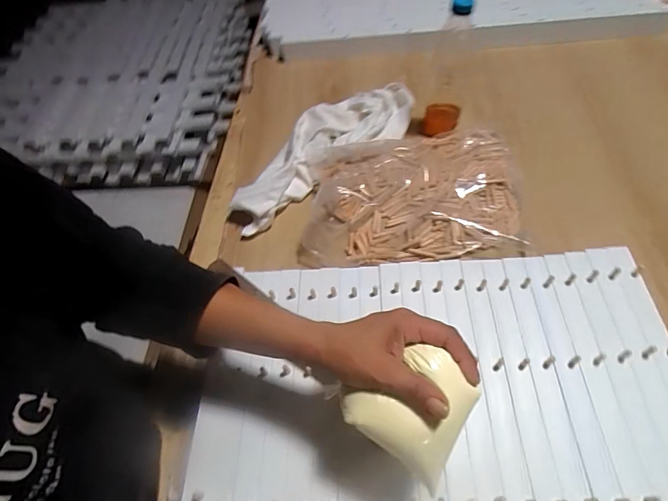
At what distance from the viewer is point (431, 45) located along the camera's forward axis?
80.1cm

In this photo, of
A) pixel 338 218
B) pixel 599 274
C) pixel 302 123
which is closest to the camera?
pixel 599 274

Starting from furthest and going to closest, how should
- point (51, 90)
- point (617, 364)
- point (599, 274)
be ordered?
point (51, 90)
point (599, 274)
point (617, 364)

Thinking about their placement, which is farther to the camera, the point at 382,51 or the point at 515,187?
the point at 382,51

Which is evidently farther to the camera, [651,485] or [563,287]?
[563,287]

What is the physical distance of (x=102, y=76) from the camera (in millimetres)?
1777

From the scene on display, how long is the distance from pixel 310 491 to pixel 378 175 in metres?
0.45

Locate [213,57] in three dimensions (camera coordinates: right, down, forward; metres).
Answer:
(-0.526, -0.846, 1.786)

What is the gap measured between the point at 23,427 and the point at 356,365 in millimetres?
212

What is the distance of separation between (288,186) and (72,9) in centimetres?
218.3

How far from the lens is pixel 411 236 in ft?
1.93

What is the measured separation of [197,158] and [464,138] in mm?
1231

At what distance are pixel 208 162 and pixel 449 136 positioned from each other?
1258 millimetres

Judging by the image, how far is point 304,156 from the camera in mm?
688

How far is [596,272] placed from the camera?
47.7 cm

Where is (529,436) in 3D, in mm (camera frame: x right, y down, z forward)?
(195, 185, 405)

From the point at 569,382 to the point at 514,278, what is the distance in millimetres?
127

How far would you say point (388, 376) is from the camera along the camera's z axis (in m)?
0.31

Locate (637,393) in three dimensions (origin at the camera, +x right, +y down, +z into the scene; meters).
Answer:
(0.311, 0.146, 0.415)

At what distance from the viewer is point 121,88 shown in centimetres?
170.6

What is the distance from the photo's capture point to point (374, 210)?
62.8 cm

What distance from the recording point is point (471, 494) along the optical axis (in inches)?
14.81

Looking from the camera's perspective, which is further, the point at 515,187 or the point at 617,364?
the point at 515,187
